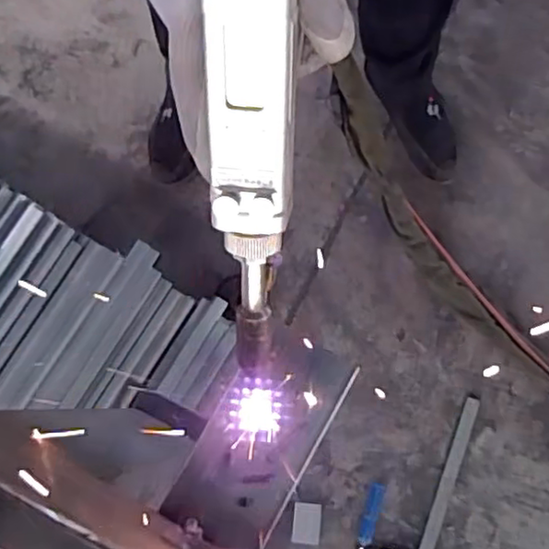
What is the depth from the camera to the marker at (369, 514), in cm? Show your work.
Edges: (379, 482), (361, 546)
True span across the view ≈ 10.5 cm
Span in pixels = √((379 - 361)² + (546 - 482)²) = 66 px
Focal length ≈ 650 px
Distance = focal length · true span / span in pixels = 650 · 10.5 / 66 = 103.4 cm
